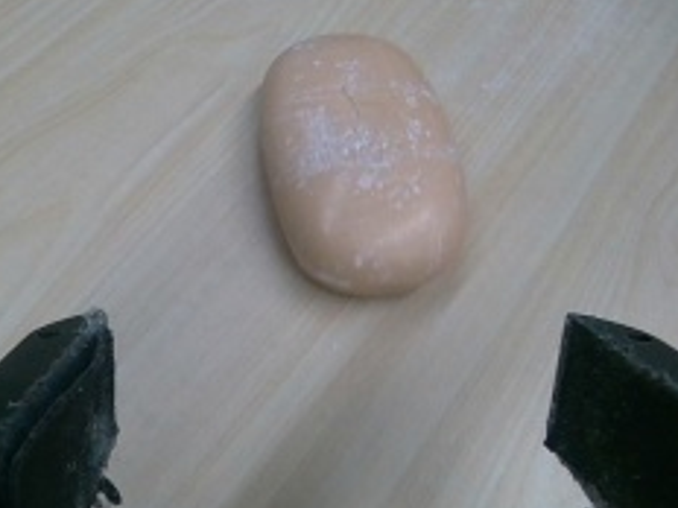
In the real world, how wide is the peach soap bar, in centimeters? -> 6
